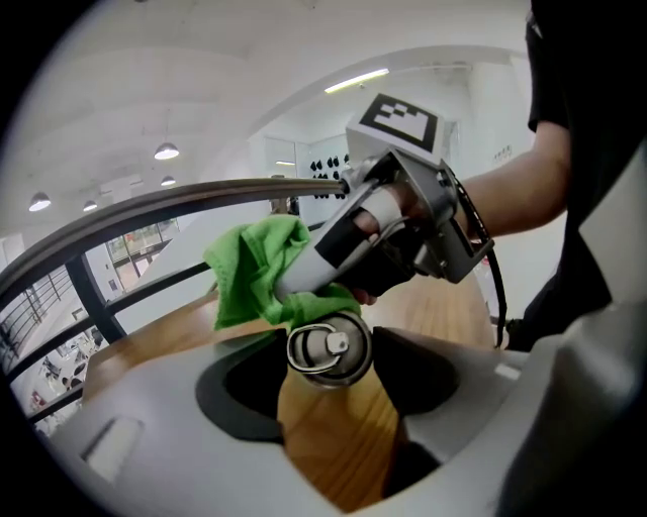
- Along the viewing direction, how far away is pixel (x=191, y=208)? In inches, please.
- around 12.6 in
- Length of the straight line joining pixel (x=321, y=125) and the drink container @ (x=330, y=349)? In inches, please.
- around 165.7 in
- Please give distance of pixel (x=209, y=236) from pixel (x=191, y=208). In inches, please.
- around 60.5 in
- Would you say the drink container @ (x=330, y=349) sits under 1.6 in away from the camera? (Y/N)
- N
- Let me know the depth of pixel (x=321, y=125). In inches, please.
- around 113.9 in
